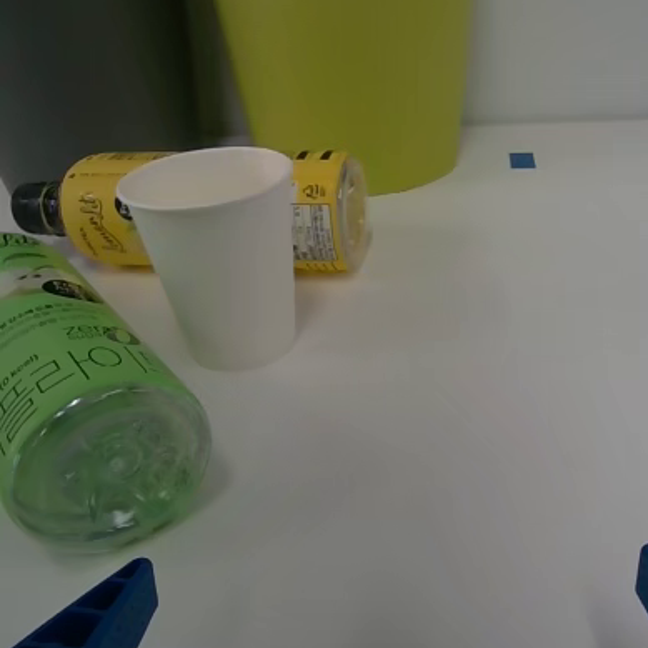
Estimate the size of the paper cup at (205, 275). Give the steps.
Actual span ≈ 9.7 cm
Edge pixels: (204, 151), (207, 365)
Apparent span = √((207 - 204)² + (365 - 151)²) = 214 px
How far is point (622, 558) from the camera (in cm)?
20.5
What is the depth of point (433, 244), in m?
0.398
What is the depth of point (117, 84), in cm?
44.3
